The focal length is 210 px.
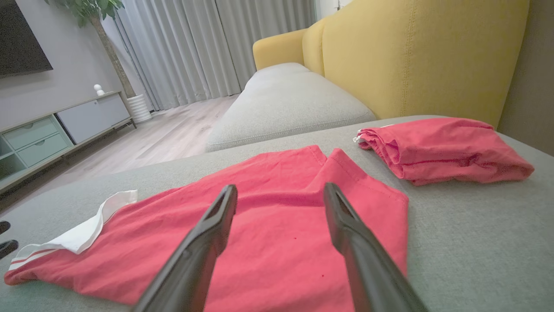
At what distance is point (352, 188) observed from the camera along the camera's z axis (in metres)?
0.235

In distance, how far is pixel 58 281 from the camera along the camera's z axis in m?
0.214

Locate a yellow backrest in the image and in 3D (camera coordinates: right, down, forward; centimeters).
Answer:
(411, 56), at (31.7, -27.5, 49.3)

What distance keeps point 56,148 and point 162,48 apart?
2.275 meters

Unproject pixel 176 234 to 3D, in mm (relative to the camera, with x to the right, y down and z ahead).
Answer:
(-110, 67, 232)

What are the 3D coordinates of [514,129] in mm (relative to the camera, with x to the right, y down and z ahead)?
(626, -116, 530)

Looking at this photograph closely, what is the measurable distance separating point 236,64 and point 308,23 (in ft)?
4.037

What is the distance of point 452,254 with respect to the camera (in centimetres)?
17.4

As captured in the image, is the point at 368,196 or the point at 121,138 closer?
the point at 368,196

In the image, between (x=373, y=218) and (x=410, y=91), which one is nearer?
(x=373, y=218)

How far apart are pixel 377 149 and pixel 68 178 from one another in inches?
90.78

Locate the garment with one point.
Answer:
(151,225)

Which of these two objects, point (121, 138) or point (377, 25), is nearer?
point (377, 25)

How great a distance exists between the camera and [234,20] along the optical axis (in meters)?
3.047

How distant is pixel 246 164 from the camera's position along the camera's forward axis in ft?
0.992

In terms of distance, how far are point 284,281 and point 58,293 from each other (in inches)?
9.80

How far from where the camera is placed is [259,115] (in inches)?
27.62

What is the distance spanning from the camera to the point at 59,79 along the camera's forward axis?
2155 mm

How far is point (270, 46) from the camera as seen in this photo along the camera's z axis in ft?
8.035
